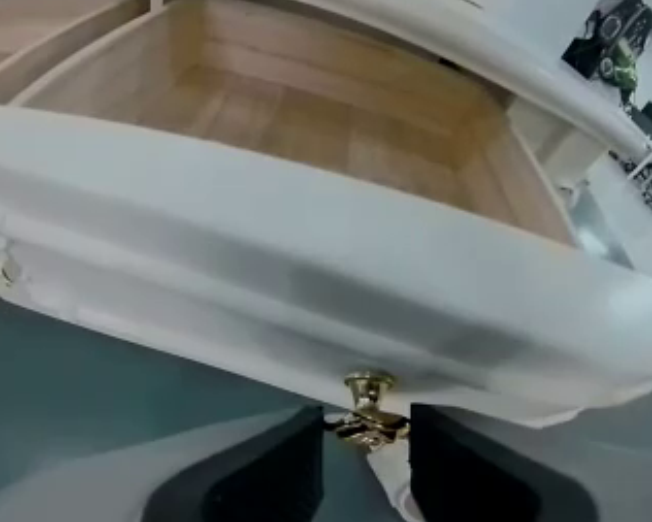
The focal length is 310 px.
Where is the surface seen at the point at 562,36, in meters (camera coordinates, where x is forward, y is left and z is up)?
(0.467, -0.497, 0.499)

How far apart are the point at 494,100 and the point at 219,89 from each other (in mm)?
264

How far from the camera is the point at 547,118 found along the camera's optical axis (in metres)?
0.240

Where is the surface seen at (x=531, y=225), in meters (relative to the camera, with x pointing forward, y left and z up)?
(0.189, -0.143, 0.025)

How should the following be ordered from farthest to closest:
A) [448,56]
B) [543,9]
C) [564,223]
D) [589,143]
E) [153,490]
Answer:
1. [543,9]
2. [589,143]
3. [448,56]
4. [564,223]
5. [153,490]

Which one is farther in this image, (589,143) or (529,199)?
(589,143)

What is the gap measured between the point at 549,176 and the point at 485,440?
0.330 metres

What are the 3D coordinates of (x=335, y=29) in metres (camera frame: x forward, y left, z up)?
(0.239, -0.002, 0.205)

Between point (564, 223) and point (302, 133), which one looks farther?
point (302, 133)

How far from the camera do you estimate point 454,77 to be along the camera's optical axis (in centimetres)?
25.2

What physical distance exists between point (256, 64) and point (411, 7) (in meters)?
0.162

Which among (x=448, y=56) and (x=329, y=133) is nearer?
(x=448, y=56)

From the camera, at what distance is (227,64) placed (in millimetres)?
274

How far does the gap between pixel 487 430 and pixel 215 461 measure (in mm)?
77

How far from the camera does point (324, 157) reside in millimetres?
255

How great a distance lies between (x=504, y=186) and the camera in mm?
225

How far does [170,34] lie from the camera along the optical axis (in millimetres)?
218

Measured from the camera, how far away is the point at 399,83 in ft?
0.889

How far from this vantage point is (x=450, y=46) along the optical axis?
179 mm

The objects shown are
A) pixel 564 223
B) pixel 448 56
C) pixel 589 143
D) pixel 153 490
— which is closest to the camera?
pixel 153 490

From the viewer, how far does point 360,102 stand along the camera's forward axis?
0.968ft

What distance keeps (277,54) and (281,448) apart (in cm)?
30.9

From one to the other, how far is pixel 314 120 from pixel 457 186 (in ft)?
0.500
